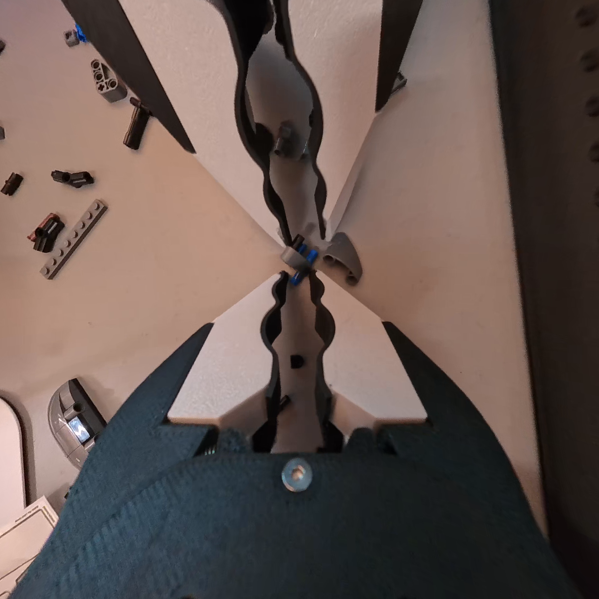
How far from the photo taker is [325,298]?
0.354ft

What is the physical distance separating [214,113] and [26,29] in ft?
0.752

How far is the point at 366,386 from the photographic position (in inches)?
2.79

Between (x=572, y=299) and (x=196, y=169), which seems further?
(x=196, y=169)

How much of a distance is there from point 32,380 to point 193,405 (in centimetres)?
19.5

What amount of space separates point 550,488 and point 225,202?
9.71 inches

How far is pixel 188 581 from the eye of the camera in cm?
3.7

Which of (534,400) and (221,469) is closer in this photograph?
(221,469)

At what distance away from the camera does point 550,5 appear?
124 mm

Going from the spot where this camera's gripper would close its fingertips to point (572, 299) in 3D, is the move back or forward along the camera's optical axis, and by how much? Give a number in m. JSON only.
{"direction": "back", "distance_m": 0.028}

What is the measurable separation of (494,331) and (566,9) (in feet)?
0.529

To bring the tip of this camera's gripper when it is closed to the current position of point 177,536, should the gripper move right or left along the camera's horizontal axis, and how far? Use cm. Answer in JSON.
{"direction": "left", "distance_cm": 2.0}

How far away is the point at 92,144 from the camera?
0.172m

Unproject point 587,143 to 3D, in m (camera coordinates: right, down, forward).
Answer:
(0.138, -0.075, 0.120)

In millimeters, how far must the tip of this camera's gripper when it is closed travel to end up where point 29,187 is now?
202

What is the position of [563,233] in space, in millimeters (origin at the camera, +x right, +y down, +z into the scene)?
(131, -33, 125)

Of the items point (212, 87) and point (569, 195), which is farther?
point (569, 195)

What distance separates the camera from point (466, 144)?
0.478 ft

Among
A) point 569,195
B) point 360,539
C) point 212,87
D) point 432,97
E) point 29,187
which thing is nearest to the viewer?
point 360,539

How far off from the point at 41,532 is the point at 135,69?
0.267 metres

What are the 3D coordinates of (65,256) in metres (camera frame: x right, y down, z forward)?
(-0.159, -0.029, 0.171)

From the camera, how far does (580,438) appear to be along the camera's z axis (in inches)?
4.89

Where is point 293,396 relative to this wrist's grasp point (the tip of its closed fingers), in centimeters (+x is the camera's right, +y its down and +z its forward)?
(-0.4, 7.5, 0.4)

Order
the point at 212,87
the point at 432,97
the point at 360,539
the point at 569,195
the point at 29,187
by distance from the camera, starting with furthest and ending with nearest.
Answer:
the point at 29,187
the point at 432,97
the point at 569,195
the point at 212,87
the point at 360,539

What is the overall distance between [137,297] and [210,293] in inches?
2.00

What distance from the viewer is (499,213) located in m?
0.144

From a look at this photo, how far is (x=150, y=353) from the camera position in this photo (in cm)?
16.6
